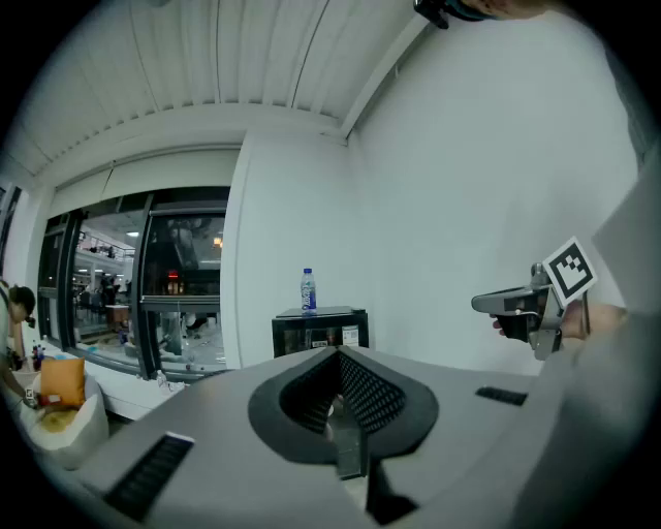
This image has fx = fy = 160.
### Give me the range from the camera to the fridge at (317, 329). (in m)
About 0.570 metres from the camera.

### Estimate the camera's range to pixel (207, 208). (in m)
1.107 metres, roughly.

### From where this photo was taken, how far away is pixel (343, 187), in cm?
Estimated at 129.2 centimetres.

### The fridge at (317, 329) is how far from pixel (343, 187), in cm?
I'd say 119.1 centimetres.

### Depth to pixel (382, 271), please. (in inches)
41.9 inches from the camera.

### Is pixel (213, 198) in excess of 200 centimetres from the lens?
No

